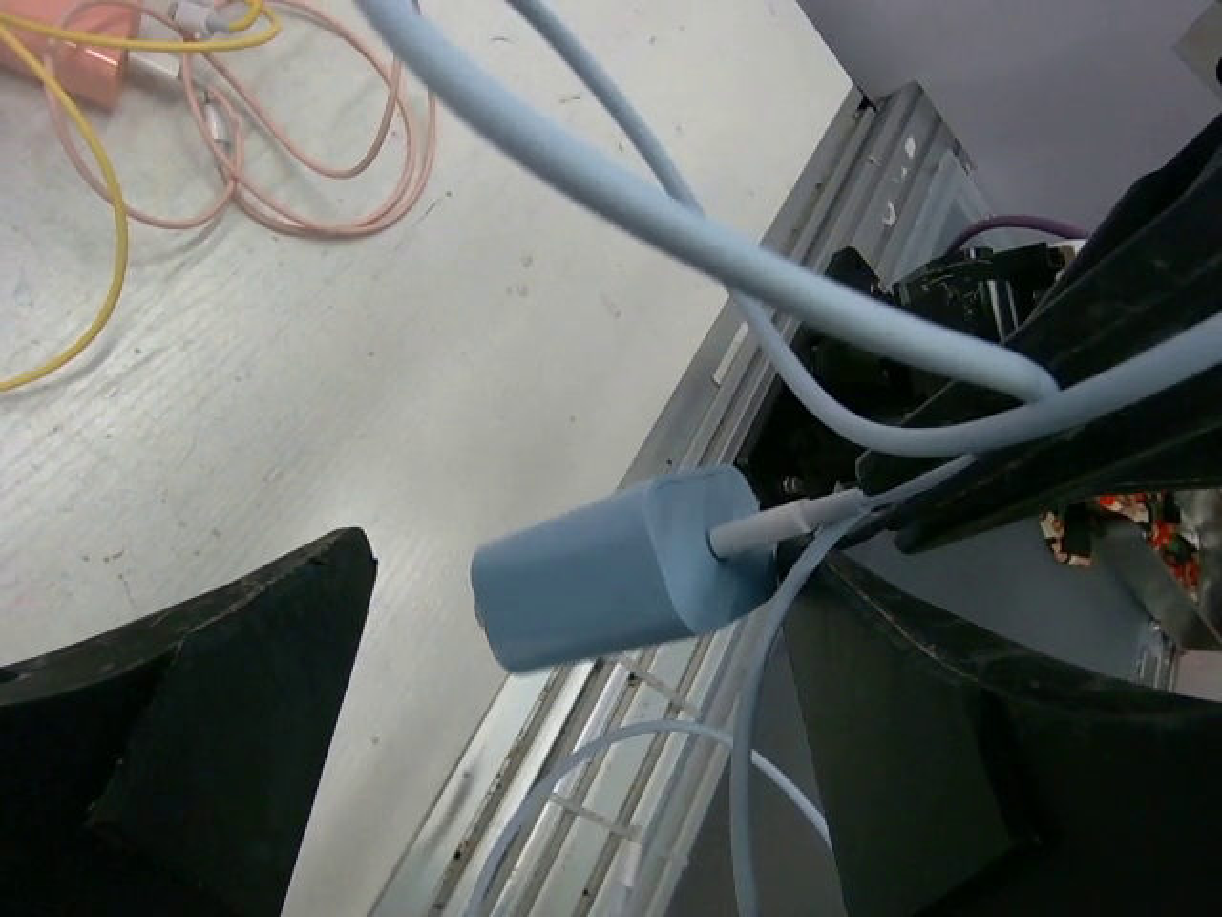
The object referred to as the light blue plug is roughly 43mm long.
To grasp the light blue plug, the gripper must open about 24mm.
